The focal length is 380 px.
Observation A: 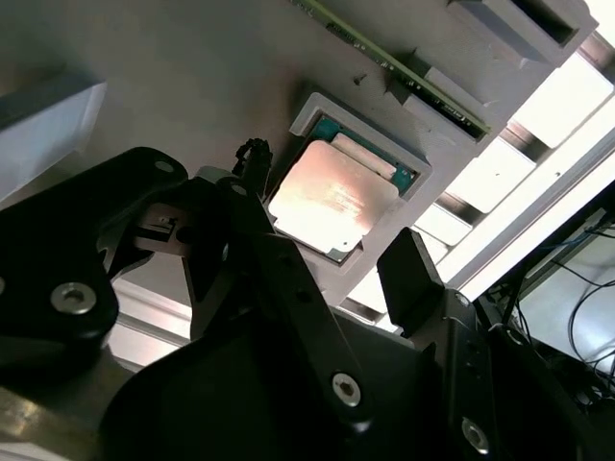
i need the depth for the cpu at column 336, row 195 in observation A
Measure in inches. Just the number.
6.0
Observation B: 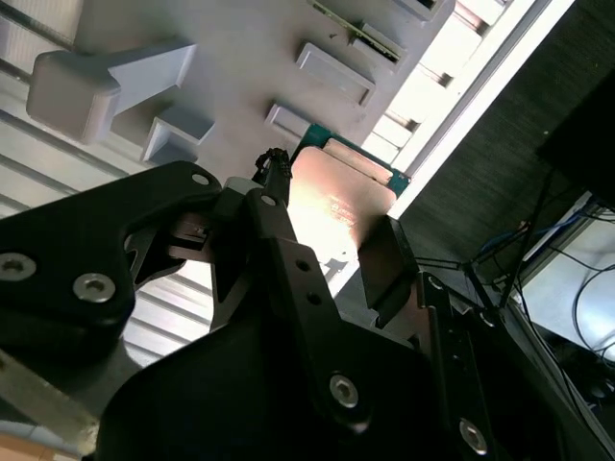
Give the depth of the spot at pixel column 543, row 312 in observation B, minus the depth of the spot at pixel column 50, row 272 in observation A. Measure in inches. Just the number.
48.9
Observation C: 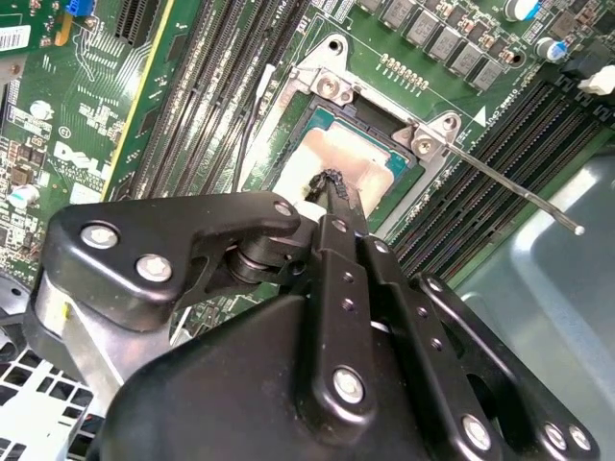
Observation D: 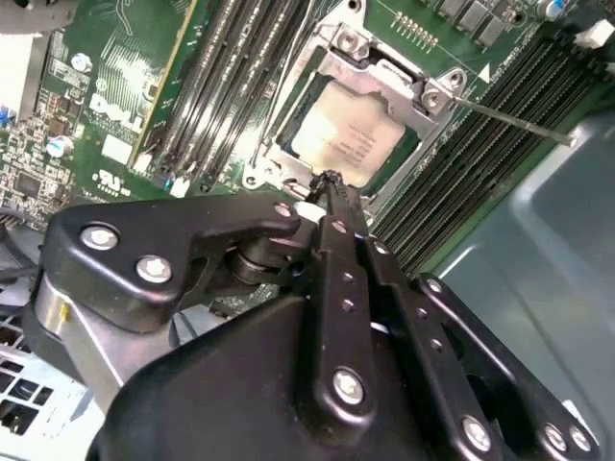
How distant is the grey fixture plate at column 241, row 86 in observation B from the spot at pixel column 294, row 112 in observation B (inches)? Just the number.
1.7
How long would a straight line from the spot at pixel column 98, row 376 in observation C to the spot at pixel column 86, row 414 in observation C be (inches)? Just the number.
8.7
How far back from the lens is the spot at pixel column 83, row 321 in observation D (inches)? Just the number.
2.7
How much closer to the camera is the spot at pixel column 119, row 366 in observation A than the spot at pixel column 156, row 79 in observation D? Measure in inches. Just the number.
4.3
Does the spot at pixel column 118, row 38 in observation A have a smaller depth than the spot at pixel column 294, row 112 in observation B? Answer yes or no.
yes
